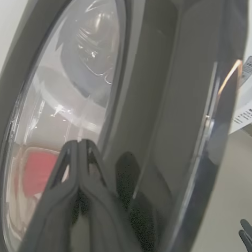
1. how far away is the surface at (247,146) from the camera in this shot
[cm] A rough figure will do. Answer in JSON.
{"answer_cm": 161}
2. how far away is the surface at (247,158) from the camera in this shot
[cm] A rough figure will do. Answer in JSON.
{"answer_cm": 155}
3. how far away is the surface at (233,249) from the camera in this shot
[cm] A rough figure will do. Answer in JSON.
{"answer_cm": 115}
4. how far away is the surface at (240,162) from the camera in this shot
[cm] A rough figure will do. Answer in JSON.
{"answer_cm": 149}
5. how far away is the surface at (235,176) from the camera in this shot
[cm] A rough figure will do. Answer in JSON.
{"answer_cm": 140}
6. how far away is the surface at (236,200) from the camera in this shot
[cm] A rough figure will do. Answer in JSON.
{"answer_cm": 131}
